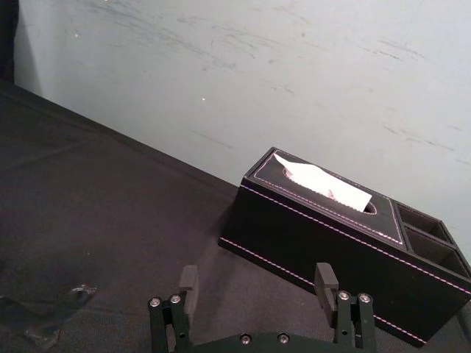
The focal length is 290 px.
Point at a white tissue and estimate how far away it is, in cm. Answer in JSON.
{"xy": [307, 176], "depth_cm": 33.8}
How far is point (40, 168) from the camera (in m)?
0.356
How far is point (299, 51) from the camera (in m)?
0.603
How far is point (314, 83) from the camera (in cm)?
61.5
